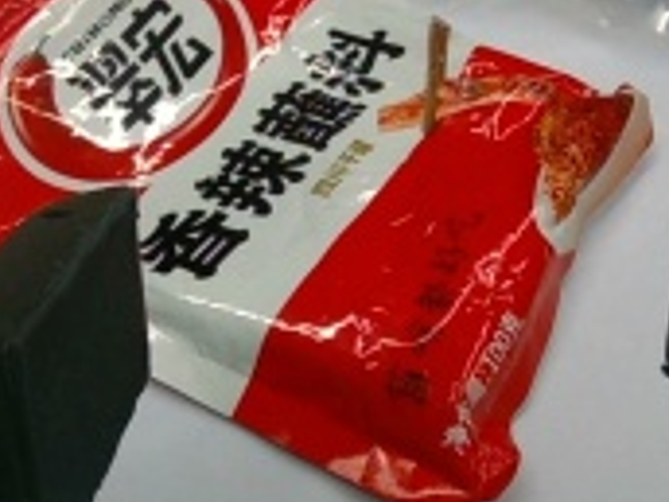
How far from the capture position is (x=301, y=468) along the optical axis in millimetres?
190

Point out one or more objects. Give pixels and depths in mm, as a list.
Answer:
- red packet (250, 142): 242 mm

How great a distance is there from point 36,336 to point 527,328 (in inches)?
5.64

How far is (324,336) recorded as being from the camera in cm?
19.3

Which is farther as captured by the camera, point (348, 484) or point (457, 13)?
point (457, 13)

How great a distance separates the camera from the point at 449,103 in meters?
0.25

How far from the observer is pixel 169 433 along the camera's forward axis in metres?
0.19

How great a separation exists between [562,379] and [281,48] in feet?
0.44

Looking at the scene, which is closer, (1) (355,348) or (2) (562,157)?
(1) (355,348)

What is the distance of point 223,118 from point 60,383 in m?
0.17

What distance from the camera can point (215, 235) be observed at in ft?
0.71

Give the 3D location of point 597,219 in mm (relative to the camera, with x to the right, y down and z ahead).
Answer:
(74, -9, 237)

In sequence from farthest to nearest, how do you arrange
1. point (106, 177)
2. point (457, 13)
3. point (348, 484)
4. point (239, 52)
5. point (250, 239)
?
point (457, 13)
point (239, 52)
point (106, 177)
point (250, 239)
point (348, 484)

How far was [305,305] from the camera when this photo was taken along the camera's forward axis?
0.650 ft

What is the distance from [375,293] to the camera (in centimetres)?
19.9

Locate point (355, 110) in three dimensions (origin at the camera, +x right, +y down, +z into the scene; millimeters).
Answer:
(7, -41, 250)

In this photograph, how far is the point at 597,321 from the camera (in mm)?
217

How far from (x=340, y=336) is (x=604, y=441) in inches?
2.66
